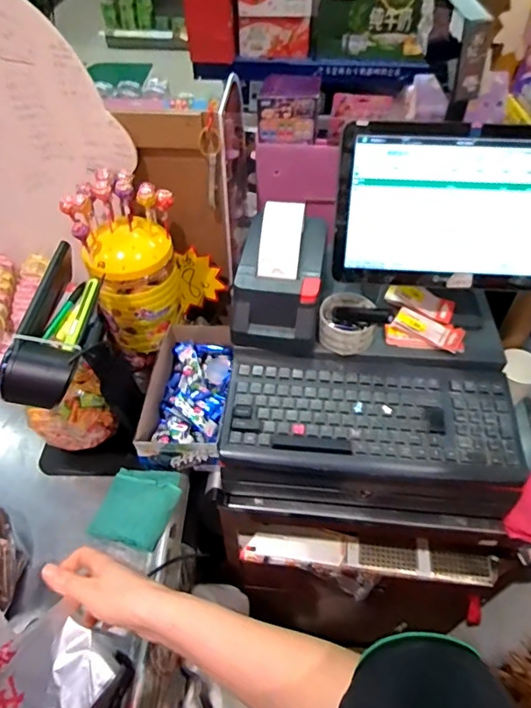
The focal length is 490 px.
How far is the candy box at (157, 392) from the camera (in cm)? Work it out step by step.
Edge pixels: (198, 324), (180, 469)
Actual span ≈ 23.7 cm
Span in the image = √((198 − 180)² + (469 − 324)²) = 146 px
Depth = focal length × actual span / span in the image = 490 × 23.7 / 146 = 79.5 cm
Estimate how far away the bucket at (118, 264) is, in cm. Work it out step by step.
Edge pixels: (95, 172), (163, 338)
Actual span ≈ 29.3 cm
Span in the image = √((163 − 95)² + (338 − 172)²) = 179 px
Depth = focal length × actual span / span in the image = 490 × 29.3 / 179 = 80.2 cm
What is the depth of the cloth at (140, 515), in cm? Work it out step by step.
Edge pixels: (156, 470), (119, 543)
Actual span ≈ 11.8 cm
Span in the image = √((156 − 119)² + (543 − 470)²) = 82 px
Depth = focal length × actual span / span in the image = 490 × 11.8 / 82 = 70.5 cm
